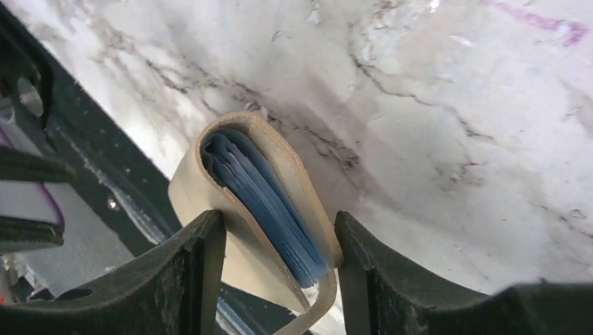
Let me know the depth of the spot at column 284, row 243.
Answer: 13.5cm.
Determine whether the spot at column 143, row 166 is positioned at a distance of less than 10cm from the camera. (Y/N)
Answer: N.
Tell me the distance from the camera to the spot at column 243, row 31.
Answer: 15.7cm.
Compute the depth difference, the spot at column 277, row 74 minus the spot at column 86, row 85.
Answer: -9.2cm.
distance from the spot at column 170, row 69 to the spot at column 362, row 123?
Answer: 10.6cm.
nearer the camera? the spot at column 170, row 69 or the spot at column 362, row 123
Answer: The spot at column 362, row 123.
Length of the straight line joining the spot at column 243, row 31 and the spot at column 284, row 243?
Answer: 8.7cm.
